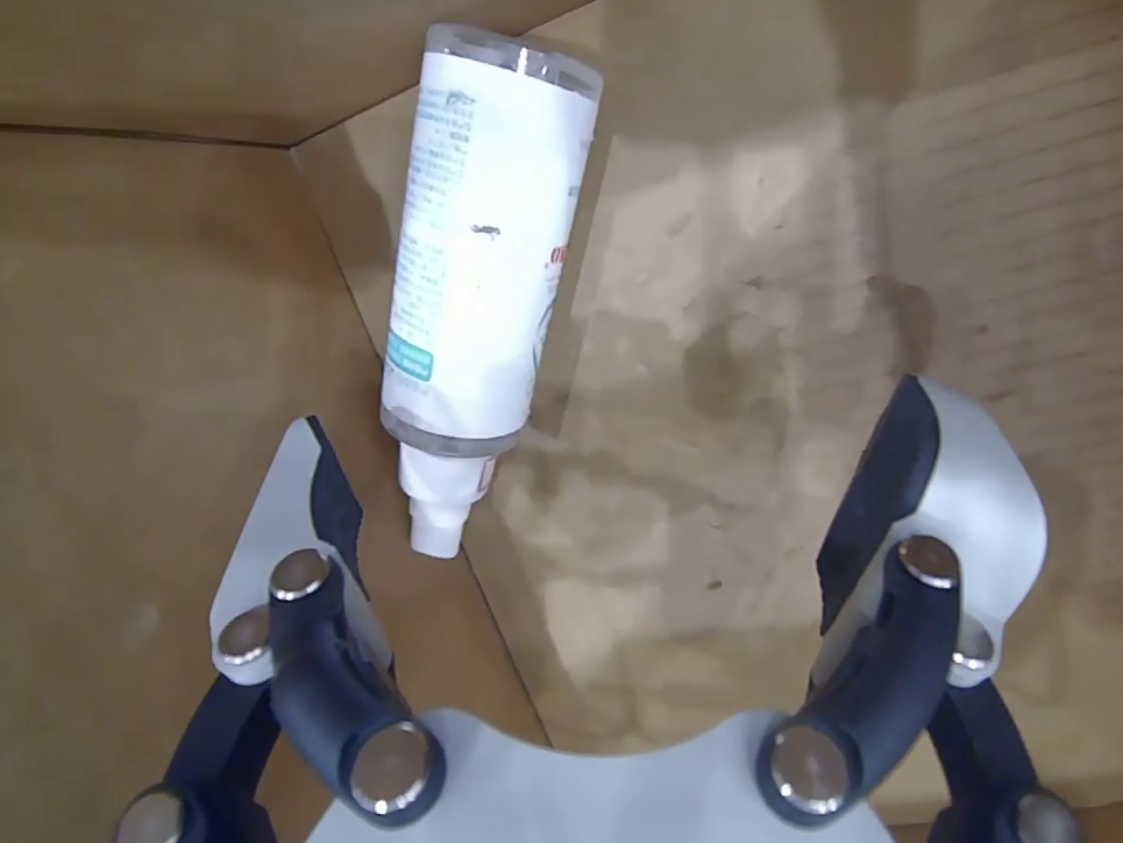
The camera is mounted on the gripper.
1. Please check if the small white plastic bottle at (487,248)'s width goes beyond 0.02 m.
yes
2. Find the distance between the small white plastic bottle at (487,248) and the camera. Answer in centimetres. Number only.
13.3
